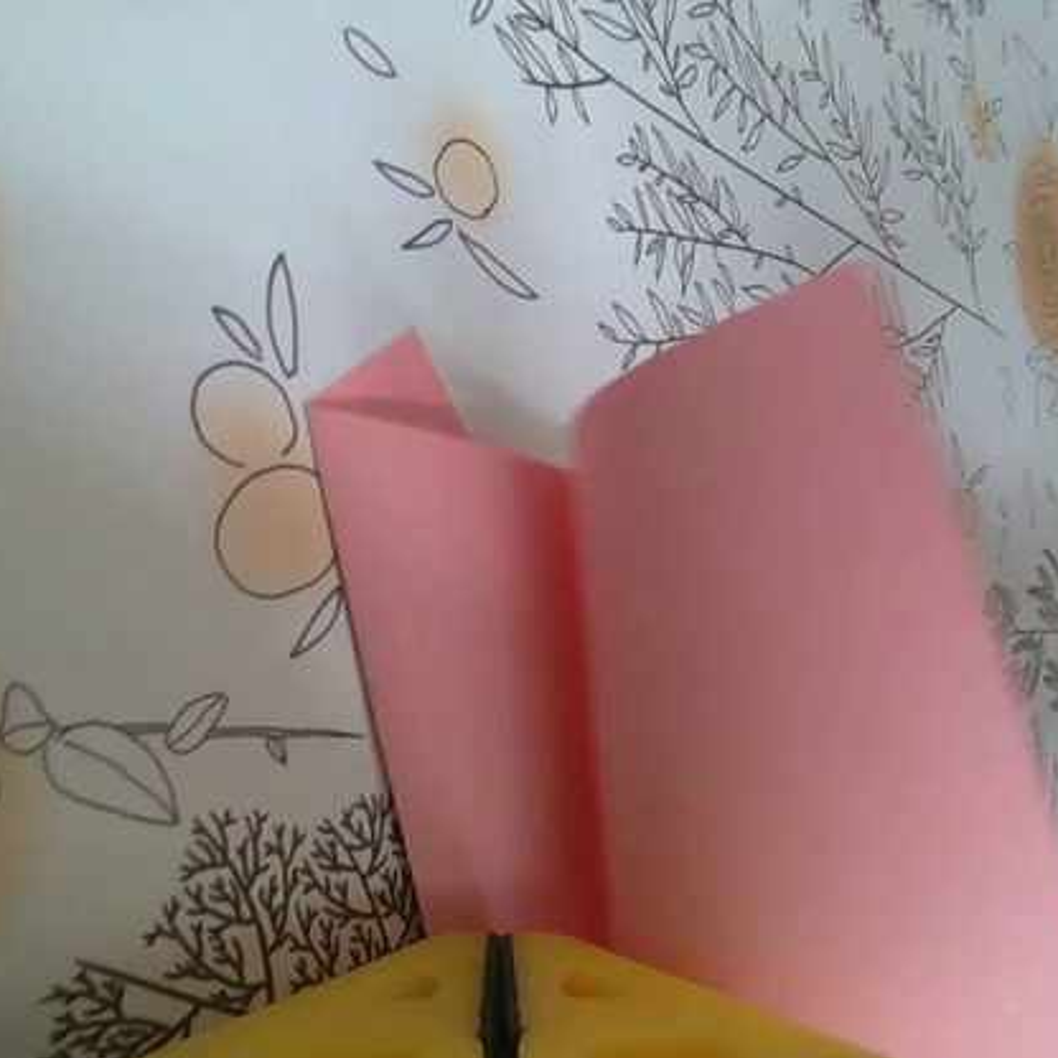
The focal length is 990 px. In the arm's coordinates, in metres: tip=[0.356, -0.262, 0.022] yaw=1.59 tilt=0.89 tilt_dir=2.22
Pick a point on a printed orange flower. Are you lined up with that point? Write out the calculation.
Printed orange flower: at (1046, 209)
Spot straight below the gripper: (450, 958)
Error right in the picture ≈ 0.177 m
Error up in the picture ≈ 0.125 m
Picture right, in the arm's axes = (cos(yaw), sin(yaw)) = (cos(1.59), sin(1.59)) = (-0.019, 1.000)
Picture up, in the arm's axes = (-sin(yaw), cos(yaw)) = (-1.000, -0.019)
Move = error right × picture right + error up × picture up = 0.177 × (-0.019, 1.000) + 0.125 × (-1.000, -0.019) = (-0.128, 0.175) m
Goal = tip + move = (0.356, -0.262) + (-0.128, 0.175) = (0.228, -0.087) m
Distance to move = √((-0.128)² + 0.175²) = 0.217 m
Lined up (within 0.02 m)? 0.217 ≥ 0.02, so no
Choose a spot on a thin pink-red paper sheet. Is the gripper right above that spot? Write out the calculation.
Thin pink-red paper sheet: at (703, 731)
Spot straight below the gripper: (450, 958)
Error right in the picture ≈ 0.007 m
Error up in the picture ≈ 0.023 m
Picture right, in the arm's axes = (cos(yaw), sin(yaw)) = (cos(1.59), sin(1.59)) = (-0.019, 1.000)
Picture up, in the arm's axes = (-sin(yaw), cos(yaw)) = (-1.000, -0.019)
Move = error right × picture right + error up × picture up = 0.007 × (-0.019, 1.000) + 0.023 × (-1.000, -0.019) = (-0.023, 0.007) m
Goal = tip + move = (0.356, -0.262) + (-0.023, 0.007) = (0.333, -0.255) m
Distance to move = √((-0.023)² + 0.007²) = 0.024 m
Lined up (within 0.02 m)? 0.024 ≥ 0.02, so no
